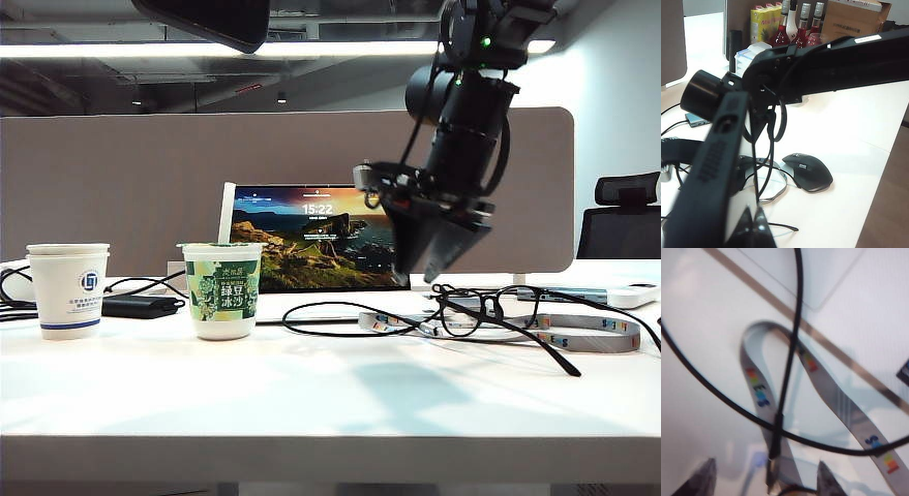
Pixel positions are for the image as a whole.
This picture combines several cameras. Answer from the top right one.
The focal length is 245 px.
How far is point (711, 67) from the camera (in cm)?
102.4
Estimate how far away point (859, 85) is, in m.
0.278
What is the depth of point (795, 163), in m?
0.559
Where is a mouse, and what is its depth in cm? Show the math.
Pixel: (808, 171)
Edges: (793, 154), (822, 189)
Size in the image = sqrt((822 - 793)**2 + (189 - 154)**2) = 45 px
Real size ~ 10.3 cm
Distance from the camera = focal length * real size / size in the image = 245 * 10.3 / 45 = 56.1 cm
